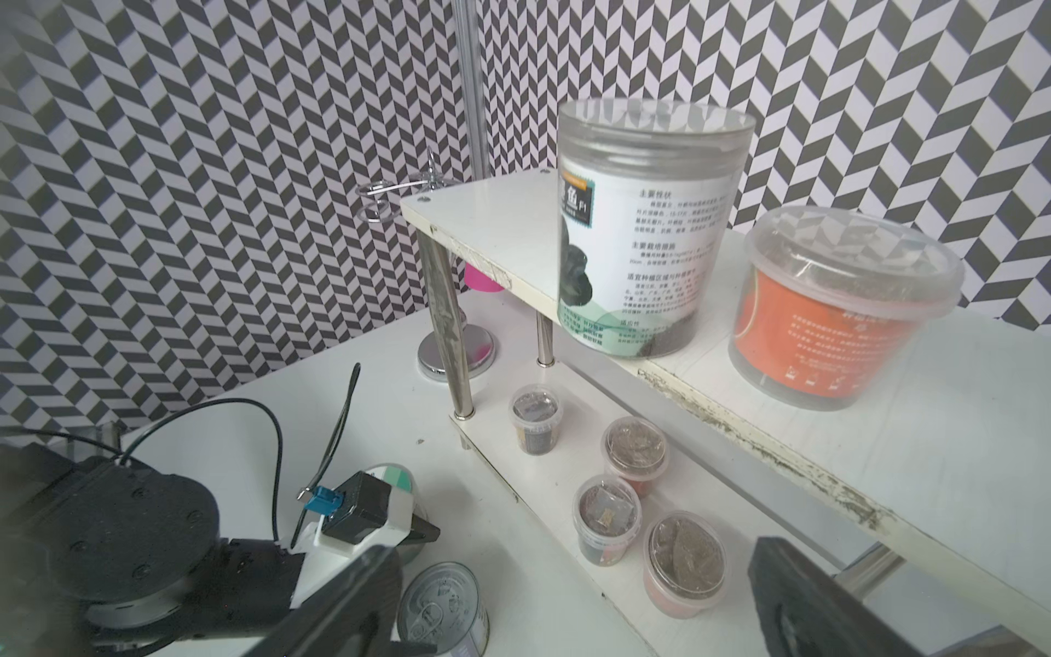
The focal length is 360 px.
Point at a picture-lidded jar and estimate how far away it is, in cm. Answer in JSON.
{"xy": [651, 158], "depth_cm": 13.6}
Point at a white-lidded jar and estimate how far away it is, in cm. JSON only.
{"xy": [633, 445], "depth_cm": 43.2}
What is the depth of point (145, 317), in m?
0.556
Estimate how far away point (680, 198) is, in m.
0.144
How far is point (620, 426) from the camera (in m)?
0.452
